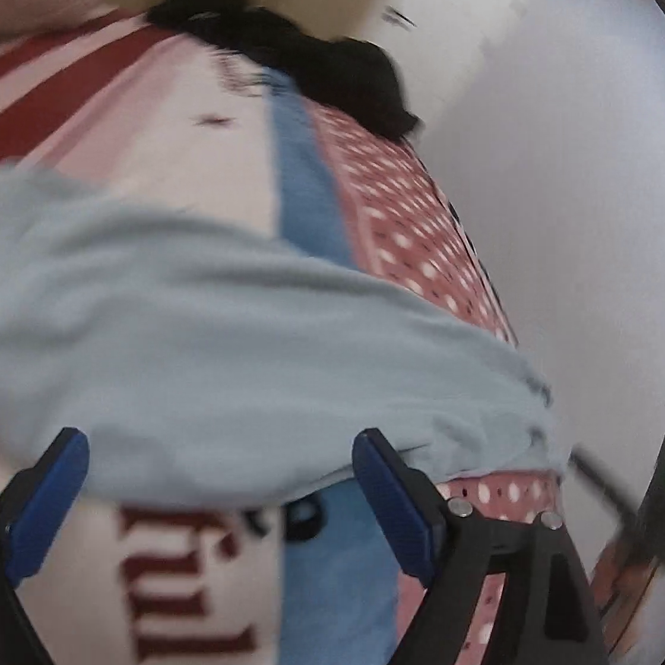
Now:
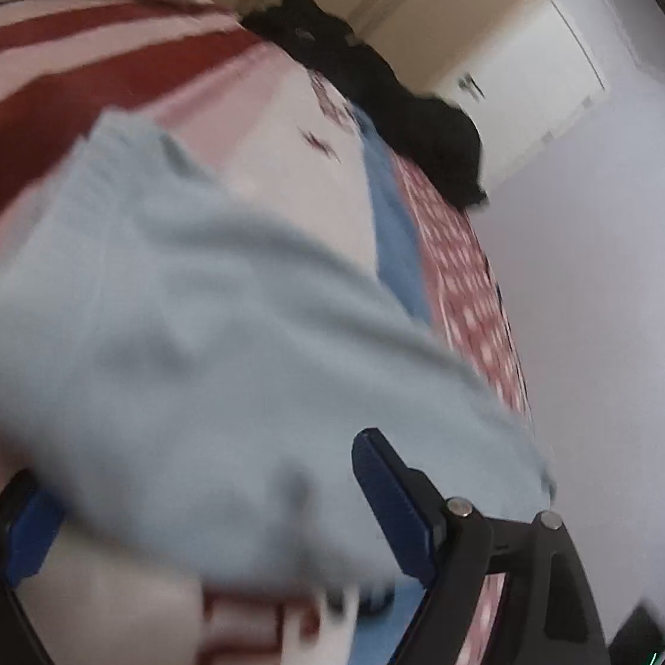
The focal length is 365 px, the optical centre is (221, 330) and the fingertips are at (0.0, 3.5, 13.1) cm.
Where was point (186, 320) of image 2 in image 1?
[68, 305]
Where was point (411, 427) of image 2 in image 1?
[323, 354]
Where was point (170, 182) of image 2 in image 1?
[51, 208]
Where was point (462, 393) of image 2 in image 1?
[394, 314]
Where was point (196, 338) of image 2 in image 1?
[76, 318]
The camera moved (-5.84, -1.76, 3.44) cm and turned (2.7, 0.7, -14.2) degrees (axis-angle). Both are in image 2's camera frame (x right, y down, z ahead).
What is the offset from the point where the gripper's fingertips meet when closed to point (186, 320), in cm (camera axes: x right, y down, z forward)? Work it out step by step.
Match in image 1: (68, 305)
Lens distortion: too large to triangulate
Depth ≈ 13.7 cm
Right of the camera = (x - centre x) * depth / focal length = (186 - 221) * 13.7 / 365 = -1.3 cm
Down from the camera = (y - centre y) * depth / focal length = (320 - 330) * 13.7 / 365 = -0.4 cm
From the fingertips = (right, down, depth) - fingertips = (-1.3, -0.4, 13.7) - (0.0, 3.5, 13.1) = (-1.3, -3.9, 0.6) cm
Is that point where the fingertips would close? no
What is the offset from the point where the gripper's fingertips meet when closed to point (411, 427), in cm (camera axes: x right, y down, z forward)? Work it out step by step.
Match in image 1: (323, 354)
Lens distortion: too large to triangulate
Depth ≈ 18.5 cm
Right of the camera ≈ 11.0 cm
Down from the camera ≈ 5.6 cm
From the fingertips = (right, down, depth) - fingertips = (11.0, 5.6, 18.5) - (0.0, 3.5, 13.1) = (11.0, 2.1, 5.4) cm
Is that point where the fingertips would close? no
